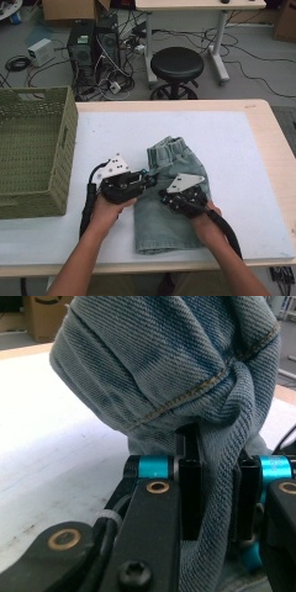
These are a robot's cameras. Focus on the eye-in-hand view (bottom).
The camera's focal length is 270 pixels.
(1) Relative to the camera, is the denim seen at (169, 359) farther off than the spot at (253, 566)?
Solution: no
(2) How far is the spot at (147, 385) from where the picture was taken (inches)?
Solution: 3.9
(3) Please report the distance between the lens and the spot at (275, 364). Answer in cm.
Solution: 9.2
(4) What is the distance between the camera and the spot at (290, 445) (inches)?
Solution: 5.8
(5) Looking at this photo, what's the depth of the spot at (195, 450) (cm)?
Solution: 9.4
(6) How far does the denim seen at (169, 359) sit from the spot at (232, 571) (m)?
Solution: 0.129
